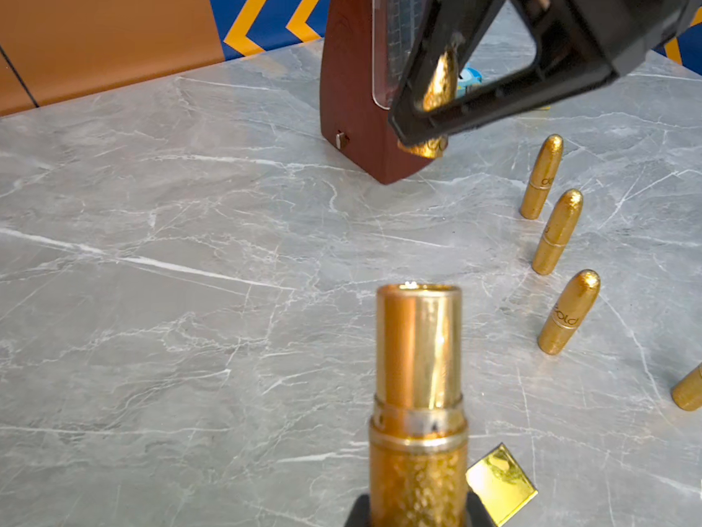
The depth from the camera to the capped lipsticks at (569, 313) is 9.5 inches.
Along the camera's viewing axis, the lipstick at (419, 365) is 2.8 inches out.
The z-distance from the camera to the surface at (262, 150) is 16.7 inches.
